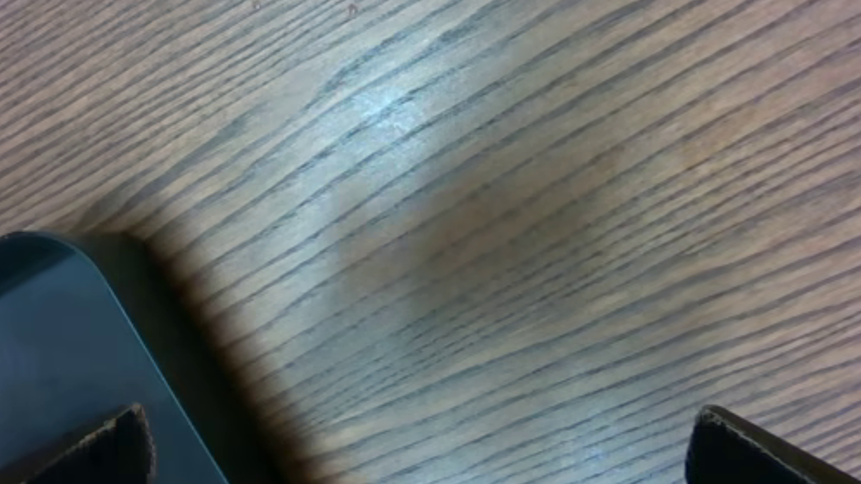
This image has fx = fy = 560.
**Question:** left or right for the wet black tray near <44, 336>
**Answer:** Left.

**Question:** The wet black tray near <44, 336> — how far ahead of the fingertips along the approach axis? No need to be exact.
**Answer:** Approx. 0.11 metres.

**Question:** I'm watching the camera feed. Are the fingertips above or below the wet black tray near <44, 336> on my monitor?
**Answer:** Below.

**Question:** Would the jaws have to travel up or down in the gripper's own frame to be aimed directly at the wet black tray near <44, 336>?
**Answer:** Down.

